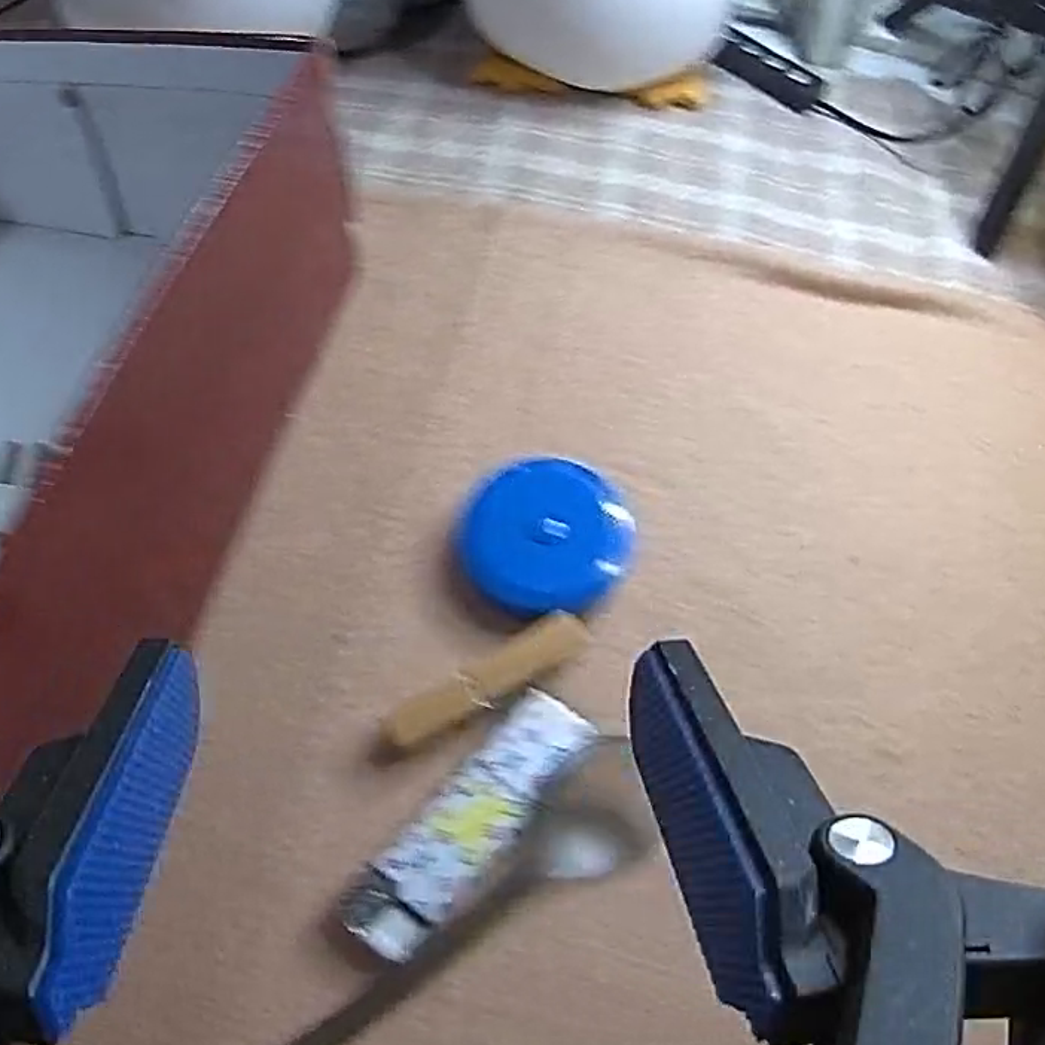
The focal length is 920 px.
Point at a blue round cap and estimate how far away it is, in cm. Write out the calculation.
Pixel: (542, 533)
Edge pixels: (486, 479), (603, 596)
Size in the image = sqrt((603 - 486)^2 + (596 - 479)^2) = 165 px
True size: about 4.9 cm
Distance = focal length * true size / size in the image = 920 * 4.9 / 165 = 27.3 cm
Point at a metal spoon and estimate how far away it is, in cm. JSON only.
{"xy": [593, 822], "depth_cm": 22.3}
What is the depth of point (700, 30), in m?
0.357
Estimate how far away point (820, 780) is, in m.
0.226
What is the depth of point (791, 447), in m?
0.287
